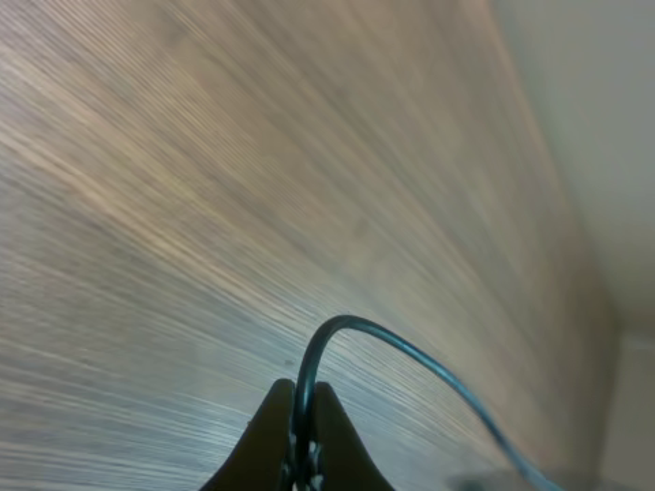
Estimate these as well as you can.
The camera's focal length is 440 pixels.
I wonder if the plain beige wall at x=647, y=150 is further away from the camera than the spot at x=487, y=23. yes
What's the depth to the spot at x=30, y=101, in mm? 165 mm
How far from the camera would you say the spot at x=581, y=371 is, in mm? 775 mm
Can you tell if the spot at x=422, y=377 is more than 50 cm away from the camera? no
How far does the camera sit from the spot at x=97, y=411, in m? 0.188 m
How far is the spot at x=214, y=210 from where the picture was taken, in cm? 22.8 cm
